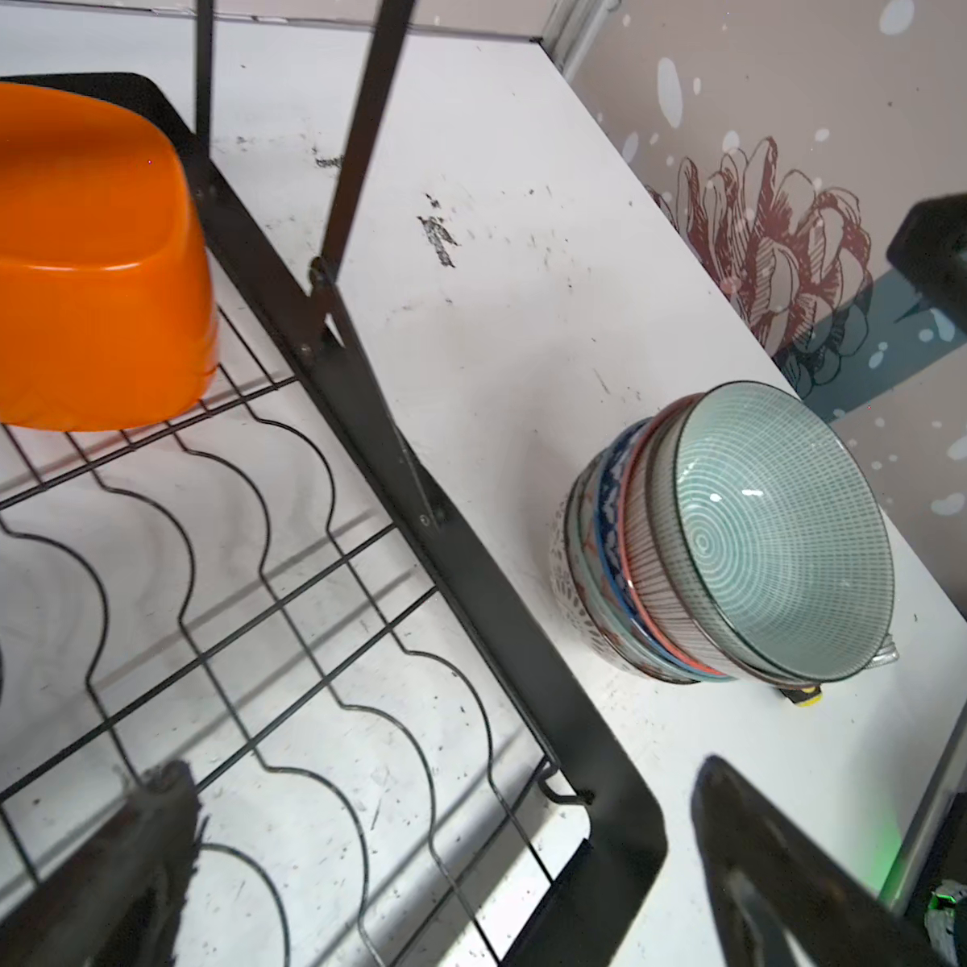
Question: Horizontal centring check: should the orange bowl at pixel x=56, y=259 move left or right, with the camera held still?
[1] right
[2] left
Answer: 1

Question: If the gripper has to get away from the orange bowl at pixel x=56, y=259, which way should it move vertically in the image, down or up?
[1] up
[2] down
Answer: 2

